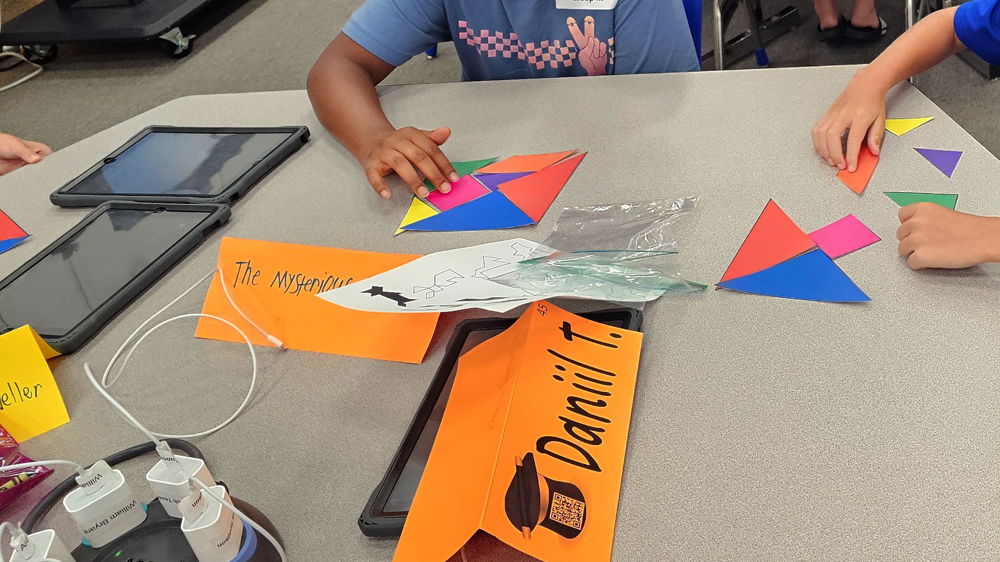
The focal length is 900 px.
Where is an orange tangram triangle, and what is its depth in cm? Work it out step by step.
Pixel: (524, 163)
Edge pixels: (476, 172), (575, 152)
Span in pixels = sqrt((575 - 476)^2 + (172 - 152)^2) = 101 px
True span: about 12.7 cm
Distance = focal length * true span / span in pixels = 900 * 12.7 / 101 = 113.2 cm
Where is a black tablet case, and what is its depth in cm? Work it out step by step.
Pixel: (426, 408)
Edge pixels: (358, 518), (630, 308)
Span in pixels = sqrt((630 - 358)^2 + (518 - 308)^2) = 344 px
True span: about 31.4 cm
Distance = focal length * true span / span in pixels = 900 * 31.4 / 344 = 82.2 cm
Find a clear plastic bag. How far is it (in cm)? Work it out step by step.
Pixel: (609, 253)
Edge pixels: (493, 279), (695, 207)
Span in pixels = sqrt((695 - 493)^2 + (279 - 207)^2) = 214 px
True span: about 22.7 cm
Distance = focal length * true span / span in pixels = 900 * 22.7 / 214 = 95.5 cm
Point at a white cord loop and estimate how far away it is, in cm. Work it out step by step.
Pixel: (142, 338)
Edge pixels: (106, 398), (252, 322)
Span in pixels = sqrt((252 - 106)^2 + (398 - 322)^2) = 165 px
True span: about 17.9 cm
Distance = focal length * true span / span in pixels = 900 * 17.9 / 165 = 97.6 cm
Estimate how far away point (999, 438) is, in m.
0.75
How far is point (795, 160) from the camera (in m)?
1.05
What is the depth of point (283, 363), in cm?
94.3
